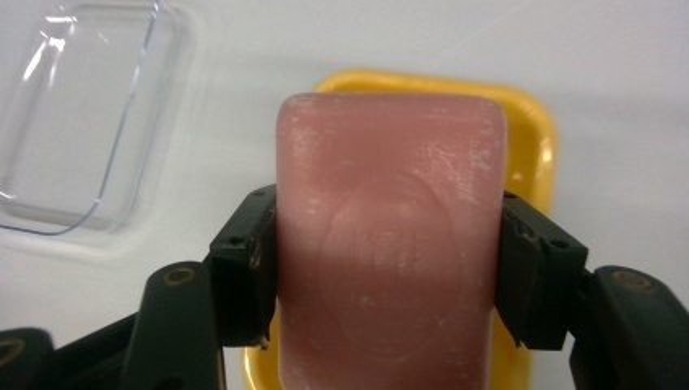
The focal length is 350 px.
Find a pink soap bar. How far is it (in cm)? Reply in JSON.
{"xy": [390, 158], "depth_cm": 7.6}
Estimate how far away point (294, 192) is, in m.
0.079
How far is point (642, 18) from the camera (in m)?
0.165
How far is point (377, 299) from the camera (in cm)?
7.9
